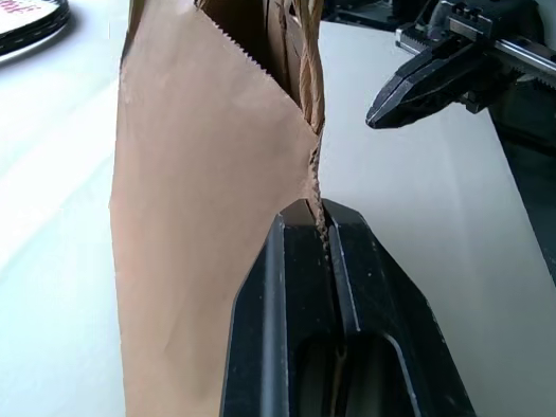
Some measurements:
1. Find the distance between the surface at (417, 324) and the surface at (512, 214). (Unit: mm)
288 millimeters
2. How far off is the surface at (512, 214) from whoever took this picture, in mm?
307 millimeters
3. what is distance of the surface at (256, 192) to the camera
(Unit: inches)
4.0 inches
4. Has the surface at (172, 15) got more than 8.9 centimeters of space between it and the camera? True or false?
true
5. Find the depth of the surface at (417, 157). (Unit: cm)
35.3 centimeters
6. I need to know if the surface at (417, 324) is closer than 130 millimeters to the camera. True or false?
true
